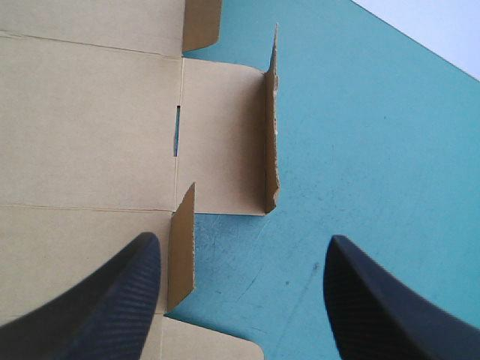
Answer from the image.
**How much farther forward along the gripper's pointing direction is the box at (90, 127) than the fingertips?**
I'd say 27.7 centimetres.

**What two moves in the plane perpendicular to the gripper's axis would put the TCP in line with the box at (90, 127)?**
Move 15.9 centimetres left and 3.0 centimetres down.

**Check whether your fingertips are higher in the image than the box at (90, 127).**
No.

